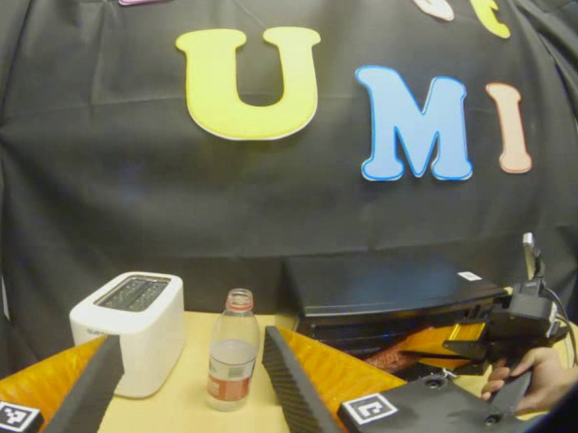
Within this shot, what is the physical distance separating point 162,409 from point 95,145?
66.3cm

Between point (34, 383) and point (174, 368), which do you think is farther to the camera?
point (174, 368)

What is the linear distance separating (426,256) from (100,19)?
106.9 centimetres

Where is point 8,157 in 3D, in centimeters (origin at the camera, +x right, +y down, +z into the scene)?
(-71.0, -17.3, 54.3)

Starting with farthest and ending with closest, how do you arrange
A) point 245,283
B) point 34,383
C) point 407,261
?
point 245,283 → point 407,261 → point 34,383

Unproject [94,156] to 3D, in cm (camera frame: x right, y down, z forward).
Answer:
(-45.4, -16.4, 61.7)

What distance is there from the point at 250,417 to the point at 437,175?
76.3 cm

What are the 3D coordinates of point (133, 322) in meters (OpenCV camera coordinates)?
(-0.192, 0.163, 0.348)

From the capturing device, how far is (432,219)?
80.3 cm

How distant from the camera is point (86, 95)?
1.944 ft

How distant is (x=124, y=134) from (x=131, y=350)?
1.811 feet

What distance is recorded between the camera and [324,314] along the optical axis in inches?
15.01

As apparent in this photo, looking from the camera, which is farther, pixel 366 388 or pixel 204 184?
pixel 204 184

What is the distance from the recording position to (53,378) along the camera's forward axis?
3.03 inches

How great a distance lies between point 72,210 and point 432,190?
943mm

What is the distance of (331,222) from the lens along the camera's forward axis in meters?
0.752

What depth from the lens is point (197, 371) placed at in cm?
49.4

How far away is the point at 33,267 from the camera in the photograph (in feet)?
1.980

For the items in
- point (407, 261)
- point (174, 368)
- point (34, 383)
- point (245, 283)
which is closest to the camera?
point (34, 383)

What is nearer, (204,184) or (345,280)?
(345,280)

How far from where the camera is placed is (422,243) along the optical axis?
806mm

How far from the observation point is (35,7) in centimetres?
50.3

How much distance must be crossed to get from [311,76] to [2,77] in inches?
32.86
